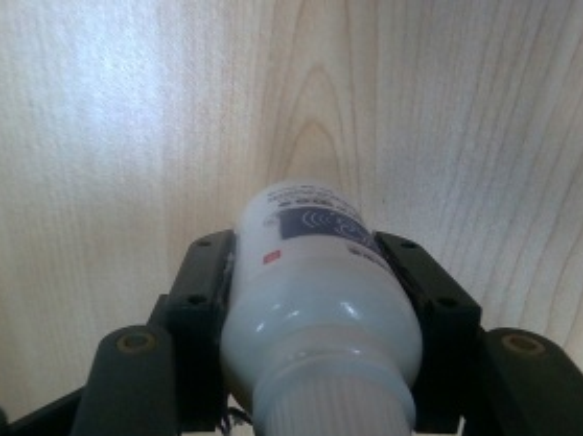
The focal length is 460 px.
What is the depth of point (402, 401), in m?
0.064
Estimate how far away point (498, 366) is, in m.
0.068
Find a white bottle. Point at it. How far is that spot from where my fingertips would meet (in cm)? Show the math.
Where the fingertips would meet: pixel (291, 284), depth ≈ 11.2 cm
White bottle: pixel (320, 345), depth ≈ 6.6 cm
Ahead = object depth − fingertip depth = 6.6 − 11.2 = -4.6 cm
Right of the fingertips ≈ 0.0 cm
Down from the fingertips ≈ 0.5 cm
Distance = √(ahead² + right² + down²) = √((-4.6)² + 0.0² + 0.5²) = 4.6 cm
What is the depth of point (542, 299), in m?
0.161
